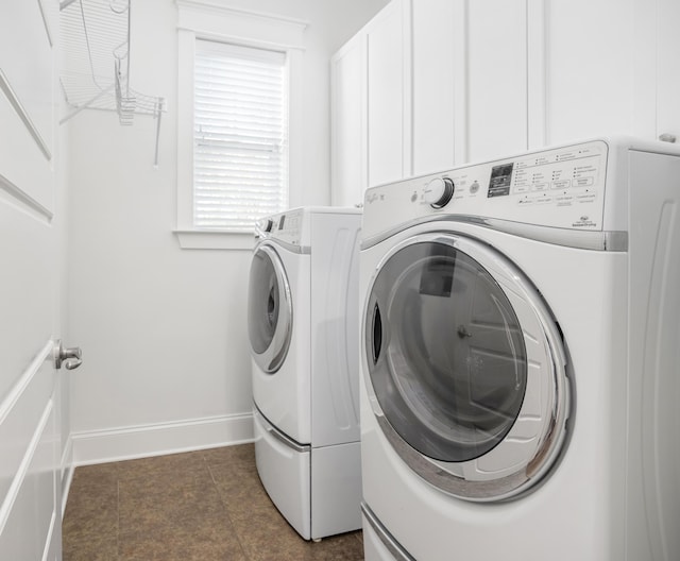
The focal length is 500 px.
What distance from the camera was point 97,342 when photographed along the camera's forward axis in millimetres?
2455

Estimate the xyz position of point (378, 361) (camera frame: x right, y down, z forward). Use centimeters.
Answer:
(10, 20, 122)

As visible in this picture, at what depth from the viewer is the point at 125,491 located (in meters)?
2.12

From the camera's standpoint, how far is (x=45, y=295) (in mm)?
963

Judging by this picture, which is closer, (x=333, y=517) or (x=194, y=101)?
(x=333, y=517)

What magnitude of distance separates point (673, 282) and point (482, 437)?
43cm

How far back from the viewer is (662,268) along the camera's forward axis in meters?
0.82

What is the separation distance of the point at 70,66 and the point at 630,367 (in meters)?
2.55

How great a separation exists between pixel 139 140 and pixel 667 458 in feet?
8.22

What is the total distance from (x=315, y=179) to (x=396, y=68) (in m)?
0.87

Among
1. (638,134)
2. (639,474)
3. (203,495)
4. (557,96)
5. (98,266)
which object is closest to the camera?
(639,474)

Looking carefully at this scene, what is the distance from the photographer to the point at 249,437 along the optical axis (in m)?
2.72

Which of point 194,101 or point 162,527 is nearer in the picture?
point 162,527

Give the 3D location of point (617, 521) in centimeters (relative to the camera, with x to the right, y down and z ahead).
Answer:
(43, 37, 77)

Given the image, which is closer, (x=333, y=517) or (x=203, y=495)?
(x=333, y=517)

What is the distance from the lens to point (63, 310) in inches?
81.2

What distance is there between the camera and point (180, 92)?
2.58m

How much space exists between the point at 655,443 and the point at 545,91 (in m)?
1.05

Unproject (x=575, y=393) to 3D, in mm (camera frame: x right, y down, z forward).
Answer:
(371, 178, 782)

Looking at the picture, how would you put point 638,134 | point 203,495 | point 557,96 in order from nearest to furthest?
1. point 638,134
2. point 557,96
3. point 203,495

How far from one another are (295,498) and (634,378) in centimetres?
130

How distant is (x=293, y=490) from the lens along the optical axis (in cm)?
176

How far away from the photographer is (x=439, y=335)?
3.44 ft
